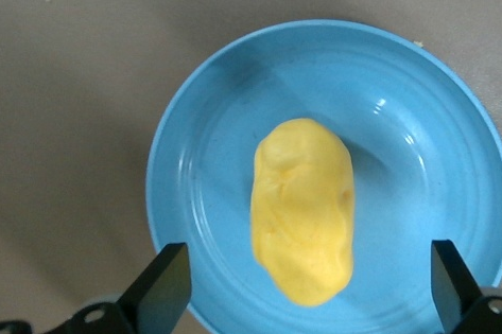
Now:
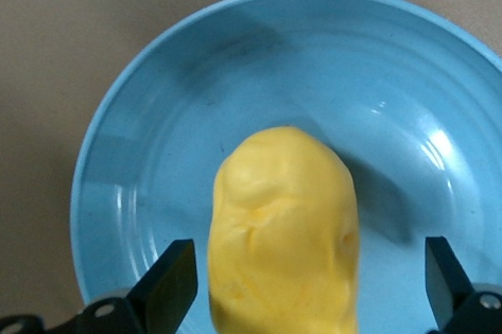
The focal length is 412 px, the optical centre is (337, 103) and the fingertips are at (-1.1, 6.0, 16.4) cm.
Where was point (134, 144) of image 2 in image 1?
[191, 132]
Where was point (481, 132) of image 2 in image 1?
[444, 124]
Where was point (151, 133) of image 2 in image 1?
[203, 124]
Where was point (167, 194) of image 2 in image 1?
[212, 168]
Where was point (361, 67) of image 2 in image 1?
[358, 76]
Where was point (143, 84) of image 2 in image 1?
[200, 88]
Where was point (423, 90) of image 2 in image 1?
[404, 94]
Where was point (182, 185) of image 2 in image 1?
[224, 161]
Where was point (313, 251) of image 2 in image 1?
[322, 201]
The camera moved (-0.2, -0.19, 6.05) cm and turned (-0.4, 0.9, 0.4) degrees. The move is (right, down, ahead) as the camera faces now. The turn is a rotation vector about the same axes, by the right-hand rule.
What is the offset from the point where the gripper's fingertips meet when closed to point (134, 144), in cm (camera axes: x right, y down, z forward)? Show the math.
Match in image 1: (191, 132)
Lens distortion: small
With the camera's turn undone = (191, 132) rotated by (0.4, -0.9, -0.4) degrees = (184, 130)
Parallax in x = 184 − 134 = 50 px
Pixels from centre = 184 − 337 = -153 px
Depth = (focal length × move right − pixels from centre × move ahead) / parallax = (412 × (-0.2) − (-153) × 6.05) / 50 = (-82.4 − (-925.65)) / 50 = 843.25 / 50 = 16.9 cm
Right of the camera = (x − centre x) × depth / focal length = (134 − 337) × 16.9 / 412 = -8.3 cm
Down from the camera = (y − centre y) × depth / focal length = (144 − 103) × 16.9 / 412 = 1.7 cm
From the fingertips = (right, down, depth) − fingertips = (-8.3, 1.7, 16.9) − (-1.1, 6.0, 16.4) = (-7.2, -4.3, 0.5) cm
Would closing now pinch that exact spot? no
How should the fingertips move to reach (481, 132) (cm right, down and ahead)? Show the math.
Match in image 1: (444, 124)
Lens distortion: small
With the camera's turn undone = (444, 124) rotated by (0.4, -0.9, -0.4) degrees = (437, 120)
Parallax in x = 437 − 481 = -44 px
Pixels from centre = 437 − 337 = 100 px
Depth = (focal length × move right − pixels from centre × move ahead) / parallax = (412 × (-0.2) − 100 × 6.05) / (-44) = (-82.4 − 605) / (-44) = -687.4 / (-44) = 15.6 cm
Right of the camera = (x − centre x) × depth / focal length = (481 − 337) × 15.6 / 412 = 5.5 cm
Down from the camera = (y − centre y) × depth / focal length = (132 − 103) × 15.6 / 412 = 1.1 cm
From the fingertips = (right, down, depth) − fingertips = (5.5, 1.1, 15.6) − (-1.1, 6.0, 16.4) = (6.6, -4.9, -0.8) cm
Would closing now pinch that exact spot? no
